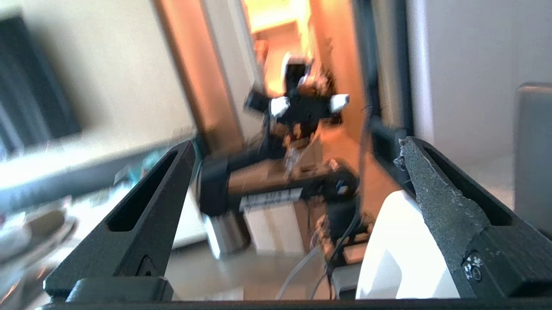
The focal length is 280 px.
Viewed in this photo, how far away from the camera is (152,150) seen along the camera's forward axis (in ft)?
5.549

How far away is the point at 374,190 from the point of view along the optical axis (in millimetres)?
1769

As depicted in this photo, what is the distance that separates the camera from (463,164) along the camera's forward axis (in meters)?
1.774
